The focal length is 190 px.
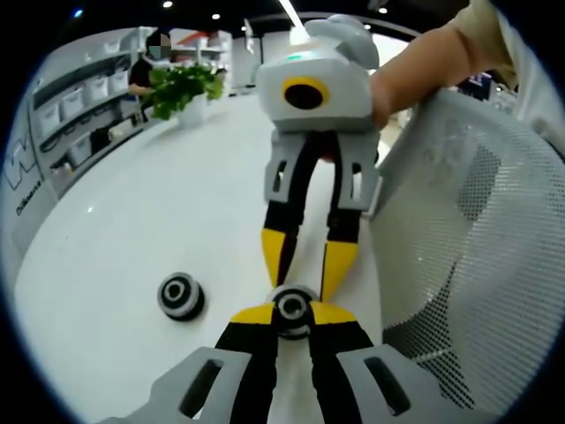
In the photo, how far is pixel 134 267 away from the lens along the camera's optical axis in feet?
0.527

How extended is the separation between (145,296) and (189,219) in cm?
11.4

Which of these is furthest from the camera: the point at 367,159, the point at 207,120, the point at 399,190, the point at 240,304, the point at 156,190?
the point at 207,120

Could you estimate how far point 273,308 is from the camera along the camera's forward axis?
9.8 cm

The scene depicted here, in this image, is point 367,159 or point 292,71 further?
point 367,159

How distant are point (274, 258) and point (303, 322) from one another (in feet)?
0.172

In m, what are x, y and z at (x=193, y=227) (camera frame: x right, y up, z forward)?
(-0.116, -0.013, 0.208)

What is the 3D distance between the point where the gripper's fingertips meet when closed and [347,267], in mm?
44

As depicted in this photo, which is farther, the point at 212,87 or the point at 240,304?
the point at 212,87

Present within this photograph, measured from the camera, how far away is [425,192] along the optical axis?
0.595ft

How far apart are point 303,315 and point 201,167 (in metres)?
0.321

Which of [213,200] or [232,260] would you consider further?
[213,200]

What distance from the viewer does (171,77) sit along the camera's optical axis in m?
0.455

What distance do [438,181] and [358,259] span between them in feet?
0.442

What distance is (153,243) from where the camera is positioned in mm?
189

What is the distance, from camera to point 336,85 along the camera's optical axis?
81 mm

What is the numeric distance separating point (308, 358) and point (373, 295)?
0.076m

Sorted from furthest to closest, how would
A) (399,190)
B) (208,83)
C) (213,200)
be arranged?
1. (208,83)
2. (213,200)
3. (399,190)

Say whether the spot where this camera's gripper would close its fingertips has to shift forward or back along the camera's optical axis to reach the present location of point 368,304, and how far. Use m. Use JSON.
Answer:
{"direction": "forward", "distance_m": 0.020}

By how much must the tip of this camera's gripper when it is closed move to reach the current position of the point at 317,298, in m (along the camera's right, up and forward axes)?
(0.018, -0.003, 0.016)

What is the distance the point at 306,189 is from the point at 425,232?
148 millimetres

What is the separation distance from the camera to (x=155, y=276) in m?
0.156

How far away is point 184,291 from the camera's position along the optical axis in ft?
0.416

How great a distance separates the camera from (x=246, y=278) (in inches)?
6.27

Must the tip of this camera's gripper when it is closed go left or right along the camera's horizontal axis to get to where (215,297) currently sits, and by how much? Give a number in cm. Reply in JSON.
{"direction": "left", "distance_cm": 6.7}

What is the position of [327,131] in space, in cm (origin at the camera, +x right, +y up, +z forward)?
(2.9, 6.4, 12.8)

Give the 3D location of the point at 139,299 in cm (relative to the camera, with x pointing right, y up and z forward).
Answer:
(-15.2, -8.5, 13.2)
